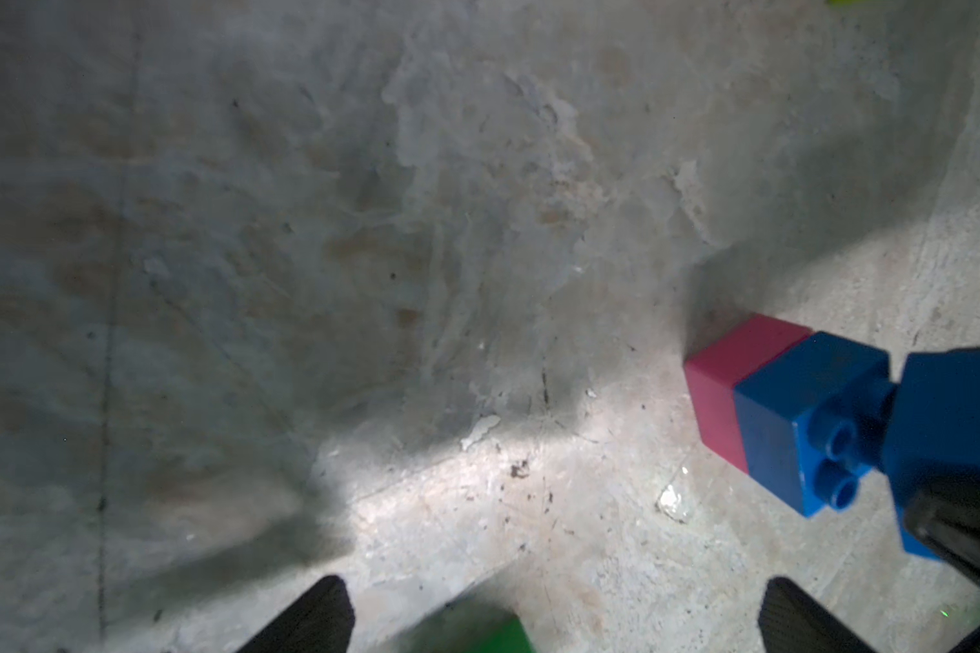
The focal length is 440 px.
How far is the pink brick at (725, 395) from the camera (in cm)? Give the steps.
Real size ≈ 4.2 cm
Endpoints: (703, 441), (765, 316)
Apparent size = √((765 - 703)² + (441 - 316)²) = 140 px
Distance from the camera = focal length · real size / apparent size = 440 · 4.2 / 140 = 13.2 cm
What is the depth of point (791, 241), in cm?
13.7
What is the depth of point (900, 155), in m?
0.146
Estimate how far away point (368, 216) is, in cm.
8.9
